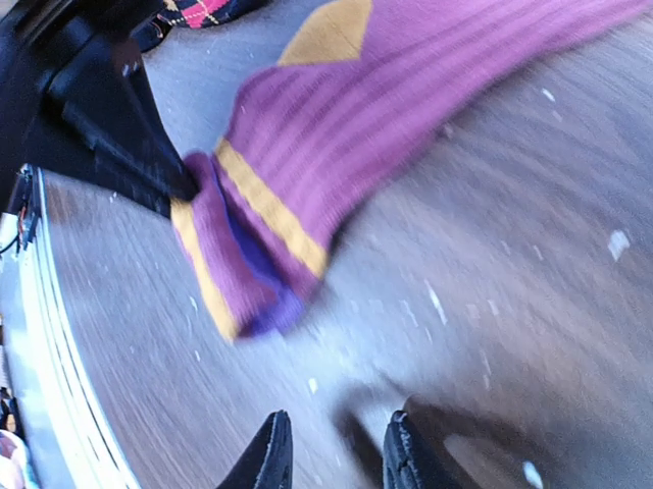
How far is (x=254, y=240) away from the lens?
0.124 m

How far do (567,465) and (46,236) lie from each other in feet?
1.540

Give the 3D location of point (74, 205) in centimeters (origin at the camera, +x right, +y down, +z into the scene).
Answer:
(-23.9, -3.5, 26.0)

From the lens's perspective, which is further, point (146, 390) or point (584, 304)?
point (146, 390)

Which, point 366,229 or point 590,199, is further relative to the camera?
point 366,229

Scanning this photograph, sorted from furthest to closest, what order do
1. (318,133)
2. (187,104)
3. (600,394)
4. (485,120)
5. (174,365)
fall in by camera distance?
(187,104) > (174,365) > (318,133) > (485,120) > (600,394)

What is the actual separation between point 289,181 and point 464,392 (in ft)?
0.295

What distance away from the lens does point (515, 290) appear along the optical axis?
8.4 centimetres

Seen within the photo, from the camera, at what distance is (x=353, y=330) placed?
10.6cm

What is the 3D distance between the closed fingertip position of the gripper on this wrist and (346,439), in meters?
0.013

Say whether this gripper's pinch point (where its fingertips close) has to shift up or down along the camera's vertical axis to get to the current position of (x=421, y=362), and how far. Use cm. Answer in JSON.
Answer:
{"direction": "up", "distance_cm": 2.0}

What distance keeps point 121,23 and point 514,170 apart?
0.479ft

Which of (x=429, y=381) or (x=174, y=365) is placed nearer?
(x=429, y=381)

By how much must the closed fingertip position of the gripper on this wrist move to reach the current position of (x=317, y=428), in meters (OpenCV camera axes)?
(-0.006, 0.009, 0.014)

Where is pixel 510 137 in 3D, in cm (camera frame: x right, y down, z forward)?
(5.3, -3.1, 9.1)

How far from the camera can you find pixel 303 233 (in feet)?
0.383

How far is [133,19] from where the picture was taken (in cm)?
9.9

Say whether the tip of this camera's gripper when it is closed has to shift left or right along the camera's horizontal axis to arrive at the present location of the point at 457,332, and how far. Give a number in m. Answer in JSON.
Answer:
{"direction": "right", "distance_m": 0.033}

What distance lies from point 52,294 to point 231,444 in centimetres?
28.0

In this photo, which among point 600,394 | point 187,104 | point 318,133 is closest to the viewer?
point 600,394

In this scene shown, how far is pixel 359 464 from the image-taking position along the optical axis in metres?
0.096

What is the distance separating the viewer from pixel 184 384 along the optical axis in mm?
142

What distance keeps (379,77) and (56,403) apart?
37.0 centimetres

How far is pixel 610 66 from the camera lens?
7.5 centimetres

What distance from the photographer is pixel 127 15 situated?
96 millimetres

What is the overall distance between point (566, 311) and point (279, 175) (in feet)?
0.341

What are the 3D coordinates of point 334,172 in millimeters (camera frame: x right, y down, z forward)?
(1, -23, 112)
